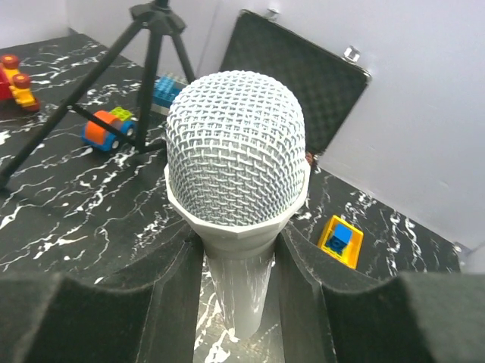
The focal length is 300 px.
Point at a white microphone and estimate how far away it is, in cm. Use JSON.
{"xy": [238, 168], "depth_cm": 7.9}
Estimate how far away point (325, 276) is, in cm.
7.5
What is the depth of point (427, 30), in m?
0.53
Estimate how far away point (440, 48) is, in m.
0.53
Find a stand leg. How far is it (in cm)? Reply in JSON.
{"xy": [145, 94], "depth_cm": 45.5}
